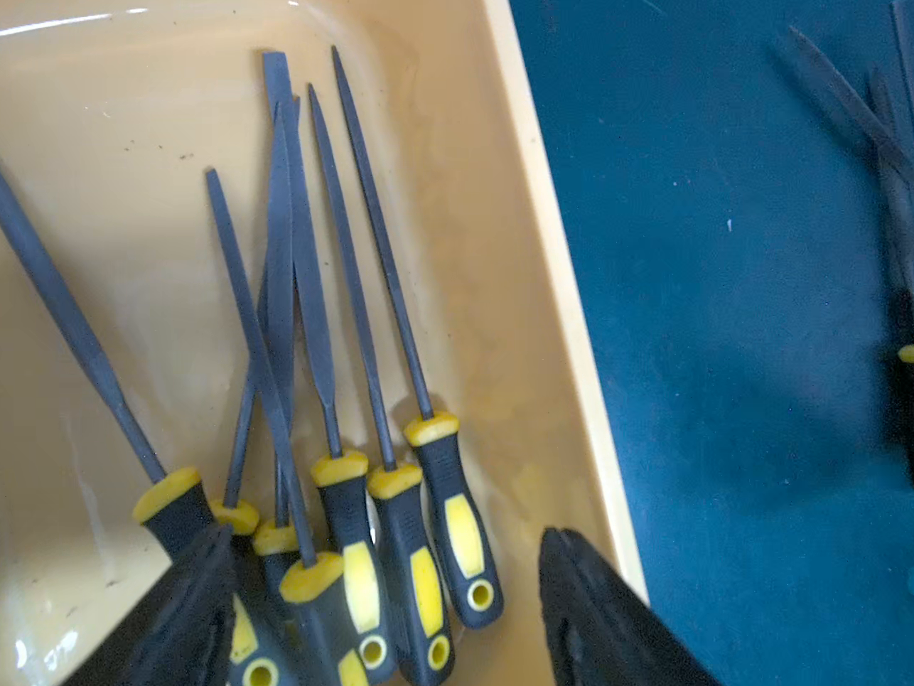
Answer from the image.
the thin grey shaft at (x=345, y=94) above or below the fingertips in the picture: above
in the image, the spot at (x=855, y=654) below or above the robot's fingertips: below
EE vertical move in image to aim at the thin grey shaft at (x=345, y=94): up
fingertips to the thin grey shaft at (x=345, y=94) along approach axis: 10 centimeters
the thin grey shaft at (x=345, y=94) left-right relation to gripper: left
